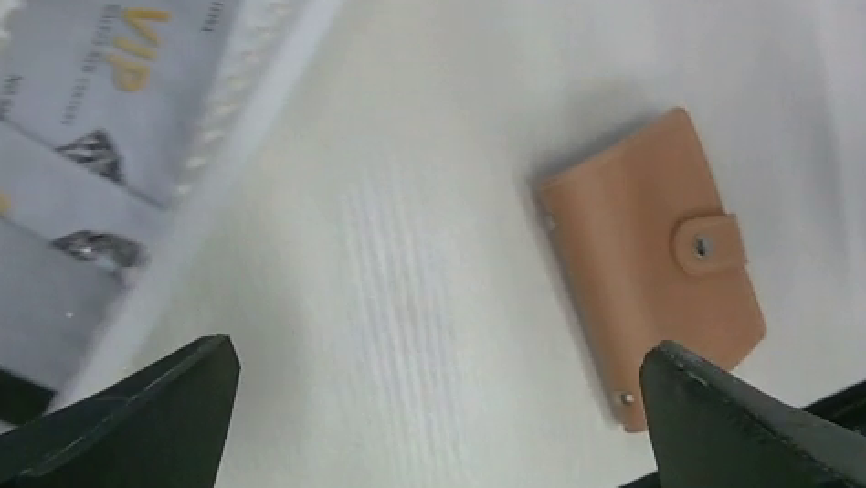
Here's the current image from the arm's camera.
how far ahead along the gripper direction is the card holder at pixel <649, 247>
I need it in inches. 3.9 in or so.
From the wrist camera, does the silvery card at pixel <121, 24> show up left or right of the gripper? Confirmed: left.
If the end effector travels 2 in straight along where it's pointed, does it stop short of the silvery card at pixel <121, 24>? Yes.
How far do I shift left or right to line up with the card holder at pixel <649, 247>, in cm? 8.1 cm to the right, roughly.
